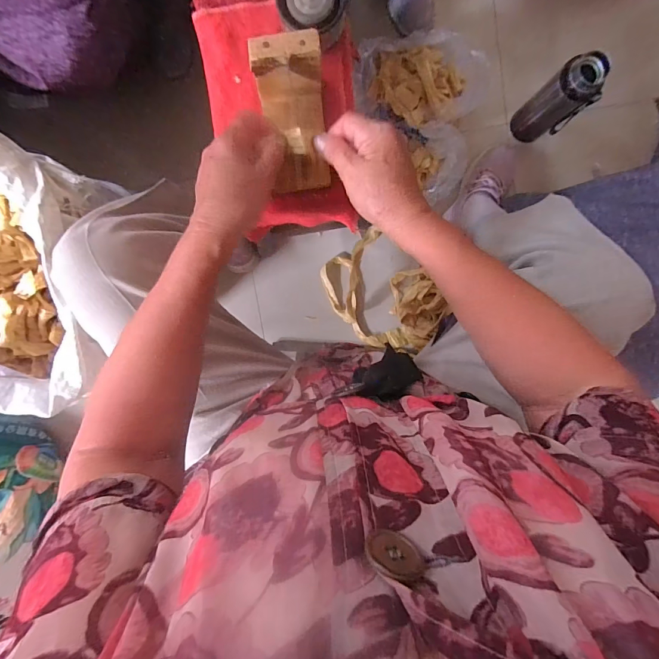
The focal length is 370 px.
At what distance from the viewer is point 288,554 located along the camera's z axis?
17.8 cm

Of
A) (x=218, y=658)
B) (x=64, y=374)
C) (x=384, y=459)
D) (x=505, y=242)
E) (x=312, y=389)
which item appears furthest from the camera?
(x=505, y=242)

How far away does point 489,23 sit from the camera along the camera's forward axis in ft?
2.451

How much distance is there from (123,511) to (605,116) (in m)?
1.046

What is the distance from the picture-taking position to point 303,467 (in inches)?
8.71

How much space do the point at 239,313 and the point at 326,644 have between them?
2.370 ft

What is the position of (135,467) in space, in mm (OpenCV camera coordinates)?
(-147, 104, 281)

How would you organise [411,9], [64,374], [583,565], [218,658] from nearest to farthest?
[218,658] → [583,565] → [64,374] → [411,9]

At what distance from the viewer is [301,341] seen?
0.855 metres

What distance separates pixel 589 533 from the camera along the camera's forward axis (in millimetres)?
190

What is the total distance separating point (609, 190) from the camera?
0.701 m

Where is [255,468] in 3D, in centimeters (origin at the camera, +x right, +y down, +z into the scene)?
(-4.5, 8.5, 22.7)

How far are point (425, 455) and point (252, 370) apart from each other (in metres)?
0.270

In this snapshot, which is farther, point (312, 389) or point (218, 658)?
point (312, 389)

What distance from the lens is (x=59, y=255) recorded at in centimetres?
37.1

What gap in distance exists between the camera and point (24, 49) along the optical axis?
0.510 meters

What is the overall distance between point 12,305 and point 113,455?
0.320 meters

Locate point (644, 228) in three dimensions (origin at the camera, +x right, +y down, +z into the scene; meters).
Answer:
(0.574, -0.184, 0.676)

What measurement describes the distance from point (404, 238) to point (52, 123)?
877 millimetres

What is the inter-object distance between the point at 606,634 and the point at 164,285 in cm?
33.2

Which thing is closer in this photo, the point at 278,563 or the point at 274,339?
the point at 278,563

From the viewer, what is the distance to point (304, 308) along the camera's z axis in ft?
2.785

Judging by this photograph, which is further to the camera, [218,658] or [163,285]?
[163,285]
